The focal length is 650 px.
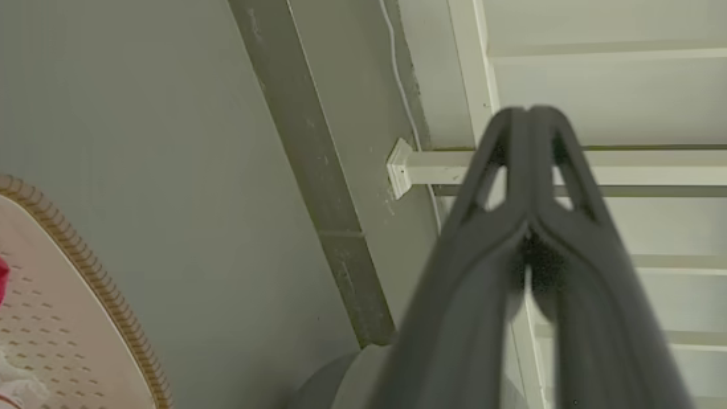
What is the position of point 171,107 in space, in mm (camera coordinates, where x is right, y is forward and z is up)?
(-191, 697, 100)

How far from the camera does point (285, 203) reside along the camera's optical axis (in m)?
0.90

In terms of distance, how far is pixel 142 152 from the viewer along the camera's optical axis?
26.25 inches

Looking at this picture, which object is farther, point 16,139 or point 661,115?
point 661,115

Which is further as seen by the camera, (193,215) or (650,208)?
(650,208)

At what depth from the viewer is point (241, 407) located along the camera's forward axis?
83.4 cm

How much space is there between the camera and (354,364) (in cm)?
85.8

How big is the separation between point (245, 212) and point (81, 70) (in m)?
0.28

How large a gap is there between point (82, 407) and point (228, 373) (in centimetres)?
29.1

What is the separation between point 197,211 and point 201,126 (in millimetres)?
90

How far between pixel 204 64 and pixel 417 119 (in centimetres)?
48.8

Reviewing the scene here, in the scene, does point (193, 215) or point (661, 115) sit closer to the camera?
point (193, 215)

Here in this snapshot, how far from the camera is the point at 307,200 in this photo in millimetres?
939

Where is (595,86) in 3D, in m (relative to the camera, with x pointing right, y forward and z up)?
(0.391, 1.046, 0.197)

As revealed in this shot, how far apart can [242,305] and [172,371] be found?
12.1cm

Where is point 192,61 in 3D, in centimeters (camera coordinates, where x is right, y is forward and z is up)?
(-17.9, 72.0, 15.4)

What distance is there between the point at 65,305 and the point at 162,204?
0.769ft

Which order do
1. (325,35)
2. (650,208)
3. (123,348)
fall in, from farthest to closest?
(650,208)
(325,35)
(123,348)

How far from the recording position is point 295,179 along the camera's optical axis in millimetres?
919

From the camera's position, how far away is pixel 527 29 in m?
1.05

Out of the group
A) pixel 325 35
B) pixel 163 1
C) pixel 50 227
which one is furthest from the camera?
pixel 325 35

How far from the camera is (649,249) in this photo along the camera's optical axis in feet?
3.92

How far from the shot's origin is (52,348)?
1.662ft
